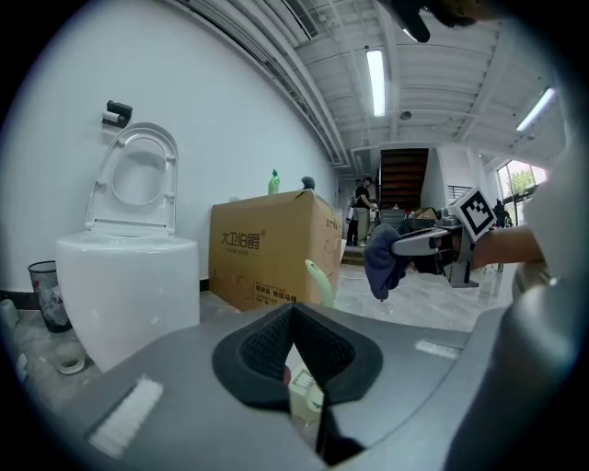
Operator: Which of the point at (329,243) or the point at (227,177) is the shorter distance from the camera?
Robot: Should be the point at (329,243).
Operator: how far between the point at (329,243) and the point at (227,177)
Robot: Best guess: 96.7 centimetres.
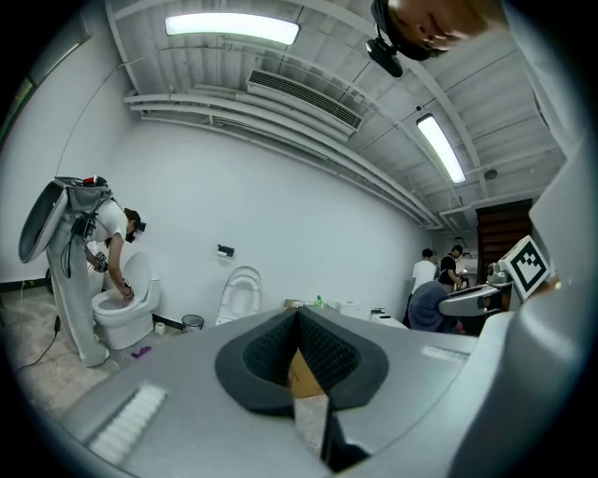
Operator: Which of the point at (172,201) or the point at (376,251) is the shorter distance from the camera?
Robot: Should be the point at (172,201).
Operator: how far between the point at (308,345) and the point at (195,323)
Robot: Best guess: 170.4 centimetres.
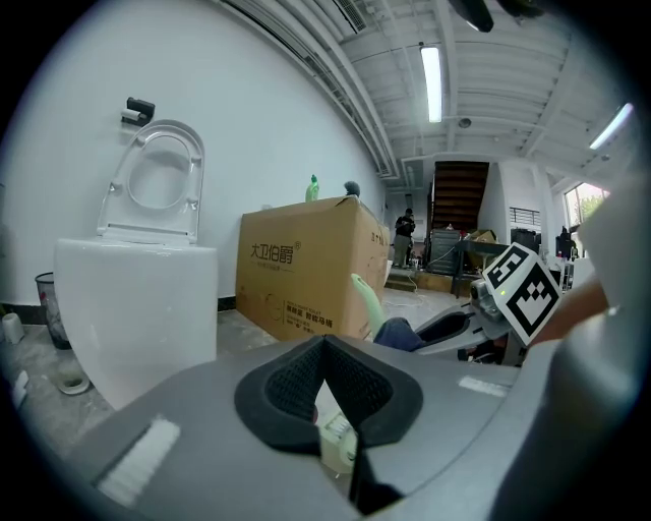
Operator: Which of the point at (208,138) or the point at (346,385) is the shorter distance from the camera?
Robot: Should be the point at (346,385).
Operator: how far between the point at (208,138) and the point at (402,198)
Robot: Best guess: 481.9 centimetres.
